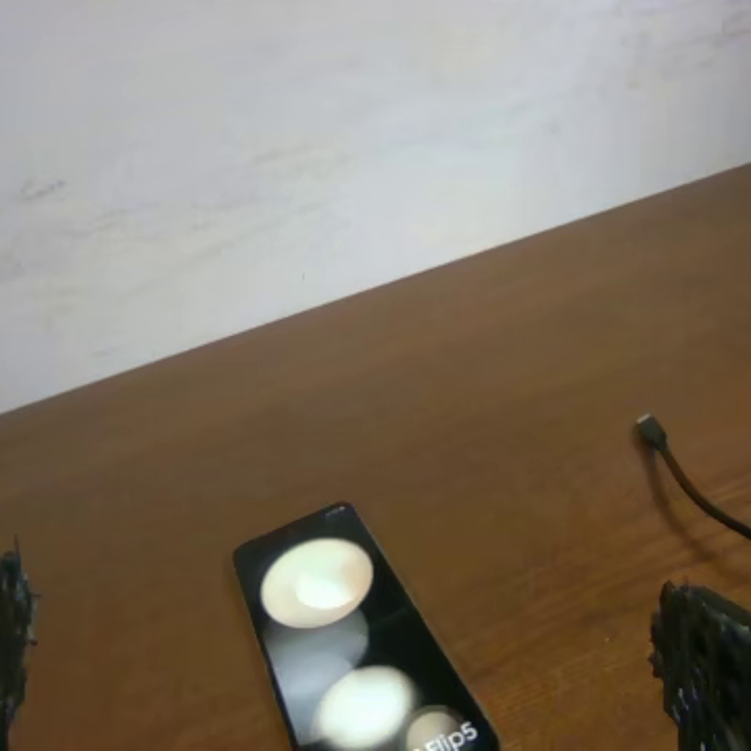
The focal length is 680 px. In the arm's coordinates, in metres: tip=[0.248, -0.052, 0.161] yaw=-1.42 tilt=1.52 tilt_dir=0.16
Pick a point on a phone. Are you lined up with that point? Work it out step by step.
Phone: pixel (366, 681)
Where the gripper would land, going straight down: below the picture
Offset right in the picture ≈ -0.037 m
Offset up in the picture ≈ 0.119 m
Picture right, in the arm's axes = (cos(yaw), sin(yaw)) = (cos(-1.42), sin(-1.42)) = (0.150, -0.989)
Picture up, in the arm's axes = (-sin(yaw), cos(yaw)) = (0.989, 0.150)
Move = offset right * picture right + offset up * picture up = -0.037 * (0.150, -0.989) + 0.119 * (0.989, 0.150) = (0.112, 0.054) m
New position = tip + move = (0.248, -0.052) + (0.112, 0.054) = (0.360, 0.002) m
Distance to move = sqrt(0.112^2 + 0.054^2) = 0.124 m
Lined up (within 0.02 m)? 0.124 >= 0.02, so no
